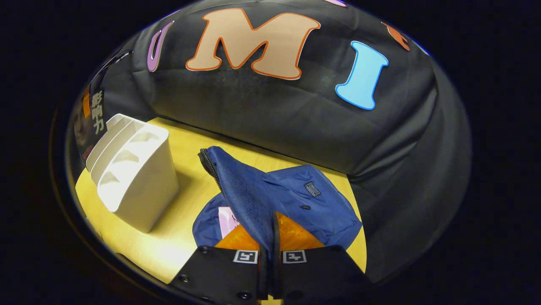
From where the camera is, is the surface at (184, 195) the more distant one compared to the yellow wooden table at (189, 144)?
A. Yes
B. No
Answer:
B
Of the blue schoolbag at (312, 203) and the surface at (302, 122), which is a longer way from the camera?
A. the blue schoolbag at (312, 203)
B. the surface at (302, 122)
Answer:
B
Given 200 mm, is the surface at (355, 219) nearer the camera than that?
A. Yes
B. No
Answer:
B
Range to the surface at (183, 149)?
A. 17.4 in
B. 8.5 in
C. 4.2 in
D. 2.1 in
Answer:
A
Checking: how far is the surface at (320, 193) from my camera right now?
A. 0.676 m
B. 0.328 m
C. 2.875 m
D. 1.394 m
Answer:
B
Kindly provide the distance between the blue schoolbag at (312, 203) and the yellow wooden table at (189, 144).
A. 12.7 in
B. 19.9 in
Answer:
B
